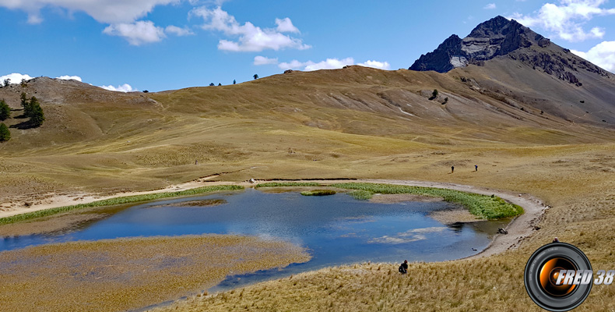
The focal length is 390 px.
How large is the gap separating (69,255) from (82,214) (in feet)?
69.1

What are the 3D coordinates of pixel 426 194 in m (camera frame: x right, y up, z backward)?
(18.43, -5.94, -59.88)

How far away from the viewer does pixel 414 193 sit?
61062 mm

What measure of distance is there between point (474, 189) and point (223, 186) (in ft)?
140

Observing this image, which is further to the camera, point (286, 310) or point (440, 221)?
point (440, 221)

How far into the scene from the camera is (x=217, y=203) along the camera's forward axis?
2347 inches

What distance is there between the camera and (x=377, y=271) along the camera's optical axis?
26.6 metres

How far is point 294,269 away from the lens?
30.2 meters

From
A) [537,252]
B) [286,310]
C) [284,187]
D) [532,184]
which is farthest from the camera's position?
[284,187]

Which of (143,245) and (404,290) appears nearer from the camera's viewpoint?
(404,290)

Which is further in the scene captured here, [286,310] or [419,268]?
[419,268]

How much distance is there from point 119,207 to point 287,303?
149ft

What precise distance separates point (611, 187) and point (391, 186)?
3003cm

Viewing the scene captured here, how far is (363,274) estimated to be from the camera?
26.0m

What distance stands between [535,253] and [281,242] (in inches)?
1074

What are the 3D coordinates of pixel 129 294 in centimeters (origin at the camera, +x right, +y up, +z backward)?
(-1183, -919, -2583)

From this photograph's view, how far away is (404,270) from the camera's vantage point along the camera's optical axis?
1001 inches

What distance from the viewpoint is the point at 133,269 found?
3077cm

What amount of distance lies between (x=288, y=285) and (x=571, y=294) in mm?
15950

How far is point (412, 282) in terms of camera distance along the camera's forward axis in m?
23.5

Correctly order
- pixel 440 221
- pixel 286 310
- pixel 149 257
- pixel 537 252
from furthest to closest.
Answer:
1. pixel 440 221
2. pixel 149 257
3. pixel 286 310
4. pixel 537 252

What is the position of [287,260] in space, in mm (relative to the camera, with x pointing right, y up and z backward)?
(-1646, -8680, -32188)

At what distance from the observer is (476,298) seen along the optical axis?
19797mm
